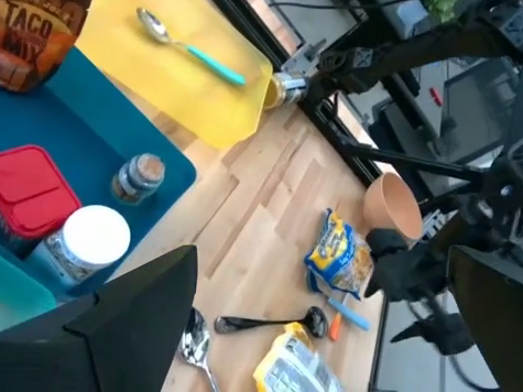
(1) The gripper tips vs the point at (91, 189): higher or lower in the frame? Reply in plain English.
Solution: In the frame, the gripper tips appear lower than the point at (91, 189).
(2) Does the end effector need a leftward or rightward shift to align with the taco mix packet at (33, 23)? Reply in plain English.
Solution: Left!
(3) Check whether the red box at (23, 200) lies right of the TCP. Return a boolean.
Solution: False
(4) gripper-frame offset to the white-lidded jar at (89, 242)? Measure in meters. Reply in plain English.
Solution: Measured from the fingertips in gripper coordinates, the white-lidded jar at (89, 242) lies 0.152m to the left, 0.059m down and 0.125m forward.
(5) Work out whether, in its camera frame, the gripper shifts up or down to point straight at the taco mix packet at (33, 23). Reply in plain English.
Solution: Nudge it up.
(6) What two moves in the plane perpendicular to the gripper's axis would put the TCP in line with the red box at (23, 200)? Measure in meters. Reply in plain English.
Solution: The sideways and vertical offset from the gripper's axis to the red box at (23, 200) is 0.203m to the left and 0.033m down.
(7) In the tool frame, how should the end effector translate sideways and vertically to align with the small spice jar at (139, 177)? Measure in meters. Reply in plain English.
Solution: The sideways and vertical offset from the gripper's axis to the small spice jar at (139, 177) is 0.165m to the left and 0.048m down.
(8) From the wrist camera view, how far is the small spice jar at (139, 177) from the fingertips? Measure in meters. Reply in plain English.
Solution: The fingertips are 0.300m from the small spice jar at (139, 177).
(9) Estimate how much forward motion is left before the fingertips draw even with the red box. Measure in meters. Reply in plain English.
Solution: 0.139m or so.
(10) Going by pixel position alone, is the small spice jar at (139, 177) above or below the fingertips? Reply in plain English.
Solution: The small spice jar at (139, 177) appears above the fingertips in the shot.
